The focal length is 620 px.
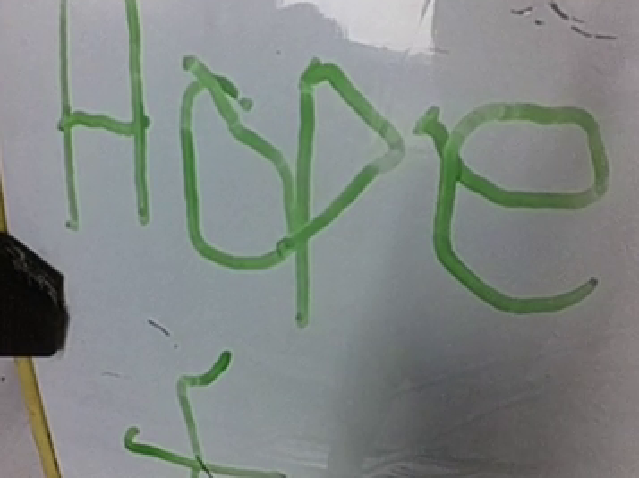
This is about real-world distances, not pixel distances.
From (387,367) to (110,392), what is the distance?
7.2 centimetres

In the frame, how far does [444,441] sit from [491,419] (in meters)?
0.012

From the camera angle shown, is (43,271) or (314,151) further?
(43,271)

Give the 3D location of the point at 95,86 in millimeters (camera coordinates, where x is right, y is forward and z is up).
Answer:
(-46, 118, 31)

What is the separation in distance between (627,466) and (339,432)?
2.56 inches

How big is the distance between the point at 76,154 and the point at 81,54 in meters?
0.022

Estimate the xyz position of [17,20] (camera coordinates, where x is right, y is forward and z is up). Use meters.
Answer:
(-0.065, 0.117, 0.048)

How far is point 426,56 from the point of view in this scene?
3.94 inches

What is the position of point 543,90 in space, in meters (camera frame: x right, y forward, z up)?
(0.037, 0.097, 0.025)

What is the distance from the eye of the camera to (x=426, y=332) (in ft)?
0.388

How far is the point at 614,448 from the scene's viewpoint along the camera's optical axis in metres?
0.116

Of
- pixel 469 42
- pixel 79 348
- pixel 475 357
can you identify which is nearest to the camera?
pixel 469 42

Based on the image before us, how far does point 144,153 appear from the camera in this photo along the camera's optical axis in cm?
12.1

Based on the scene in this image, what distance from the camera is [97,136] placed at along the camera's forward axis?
122mm

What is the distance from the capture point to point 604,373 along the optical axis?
0.364 ft

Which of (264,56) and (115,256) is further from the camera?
(115,256)

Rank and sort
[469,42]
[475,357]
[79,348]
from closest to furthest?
[469,42] → [475,357] → [79,348]

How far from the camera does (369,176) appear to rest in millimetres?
110

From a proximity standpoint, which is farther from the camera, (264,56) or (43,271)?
(43,271)

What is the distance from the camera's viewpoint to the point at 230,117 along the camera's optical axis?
0.113m

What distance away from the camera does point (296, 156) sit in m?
0.113

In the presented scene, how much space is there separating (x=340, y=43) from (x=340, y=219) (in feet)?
0.106

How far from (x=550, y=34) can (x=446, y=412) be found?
77mm
